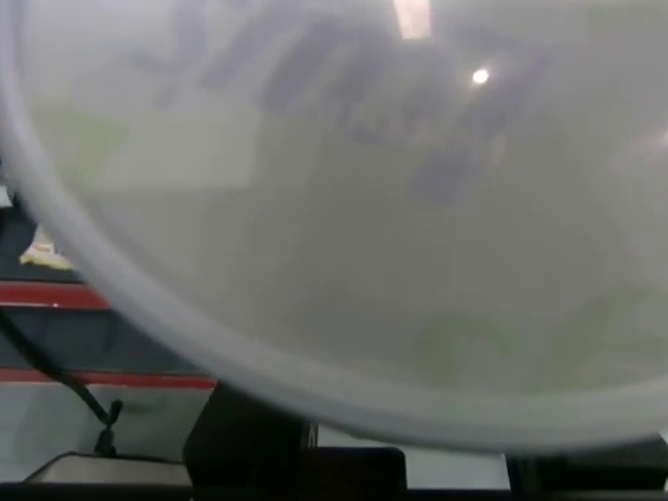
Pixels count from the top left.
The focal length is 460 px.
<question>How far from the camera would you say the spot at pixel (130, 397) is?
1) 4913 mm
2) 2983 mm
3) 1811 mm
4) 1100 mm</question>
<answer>4</answer>
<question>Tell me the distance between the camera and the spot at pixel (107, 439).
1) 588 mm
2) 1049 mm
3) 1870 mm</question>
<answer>2</answer>
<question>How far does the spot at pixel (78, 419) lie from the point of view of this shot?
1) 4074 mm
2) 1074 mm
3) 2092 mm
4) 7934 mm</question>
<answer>2</answer>
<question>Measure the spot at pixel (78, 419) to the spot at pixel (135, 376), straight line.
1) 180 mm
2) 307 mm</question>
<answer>1</answer>
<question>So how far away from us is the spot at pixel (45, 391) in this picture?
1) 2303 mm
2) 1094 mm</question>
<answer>2</answer>
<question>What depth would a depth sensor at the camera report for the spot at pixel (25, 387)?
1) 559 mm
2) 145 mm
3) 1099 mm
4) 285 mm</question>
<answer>3</answer>
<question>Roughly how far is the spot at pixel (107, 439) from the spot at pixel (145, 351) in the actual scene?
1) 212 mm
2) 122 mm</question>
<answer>1</answer>
